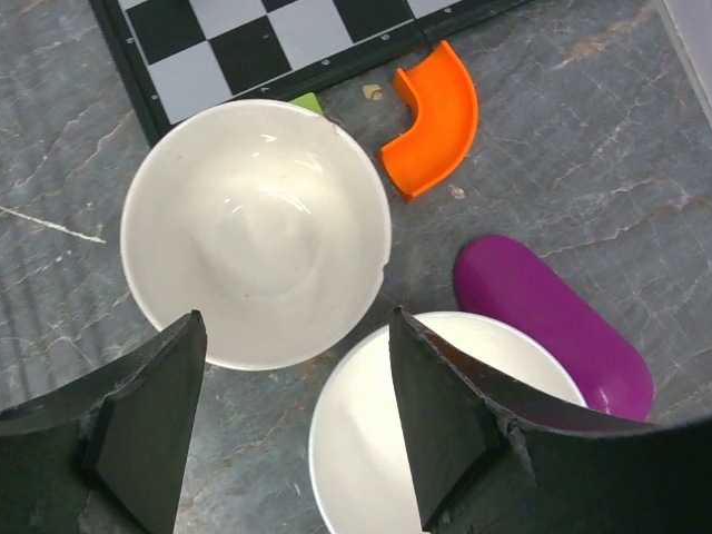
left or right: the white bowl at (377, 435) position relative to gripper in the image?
Right
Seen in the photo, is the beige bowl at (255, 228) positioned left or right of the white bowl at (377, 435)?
Left
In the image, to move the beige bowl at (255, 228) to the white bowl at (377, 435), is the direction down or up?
Down
